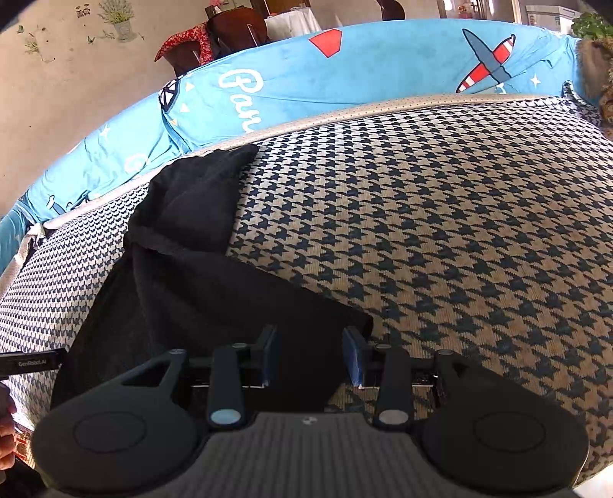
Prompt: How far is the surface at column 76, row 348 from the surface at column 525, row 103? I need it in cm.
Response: 80.0

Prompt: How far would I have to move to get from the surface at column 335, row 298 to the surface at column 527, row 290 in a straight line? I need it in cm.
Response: 14.6

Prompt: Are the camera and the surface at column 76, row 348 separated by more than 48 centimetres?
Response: No.

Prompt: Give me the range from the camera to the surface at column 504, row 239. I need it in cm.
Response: 19.6

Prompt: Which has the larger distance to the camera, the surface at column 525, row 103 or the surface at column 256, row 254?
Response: surface at column 525, row 103

